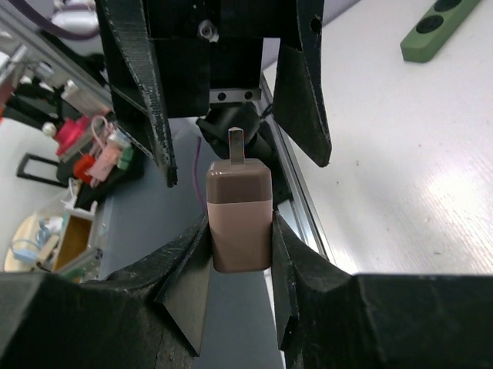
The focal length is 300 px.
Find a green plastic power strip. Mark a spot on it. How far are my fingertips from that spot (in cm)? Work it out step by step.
Where the fingertips would meet: at (241, 220), depth ≈ 14.9 cm
Green plastic power strip: at (445, 15), depth ≈ 44.7 cm
Forward = object depth − fingertip depth = 44.7 − 14.9 = 29.8 cm
Right of the fingertips ≈ 29.4 cm
Down from the fingertips ≈ -26.9 cm
Straight-line distance = √(forward² + right² + down²) = √(29.8² + 29.4² + (-26.9)²) = 49.8 cm
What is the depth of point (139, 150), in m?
0.813
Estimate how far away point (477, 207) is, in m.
0.324
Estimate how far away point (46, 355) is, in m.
0.029
